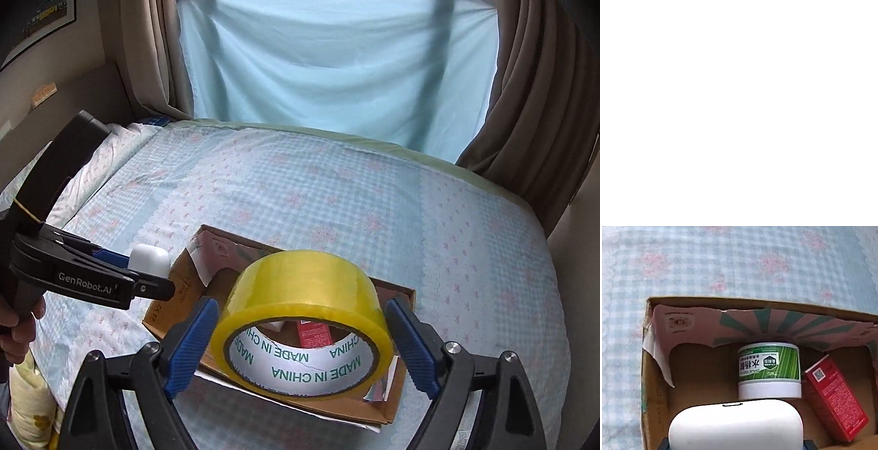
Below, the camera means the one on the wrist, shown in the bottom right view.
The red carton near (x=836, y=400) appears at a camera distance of 27 cm.
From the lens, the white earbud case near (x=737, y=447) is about 8 cm away.
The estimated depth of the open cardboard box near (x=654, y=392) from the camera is 19 cm.
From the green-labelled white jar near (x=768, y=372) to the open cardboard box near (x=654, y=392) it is 11 cm.
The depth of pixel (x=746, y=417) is 9 cm.
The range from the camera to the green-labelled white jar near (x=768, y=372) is 24 cm.
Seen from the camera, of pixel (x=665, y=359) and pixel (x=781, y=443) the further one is pixel (x=665, y=359).
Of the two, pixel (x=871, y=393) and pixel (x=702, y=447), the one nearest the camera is pixel (x=702, y=447).
